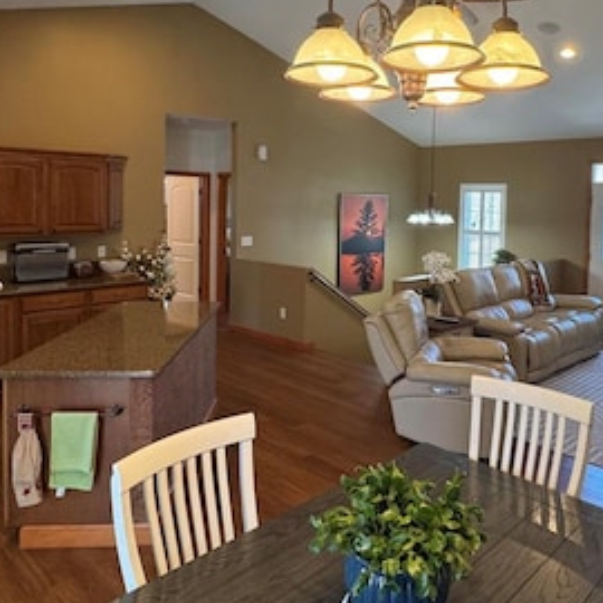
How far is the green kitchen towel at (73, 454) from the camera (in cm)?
276.8
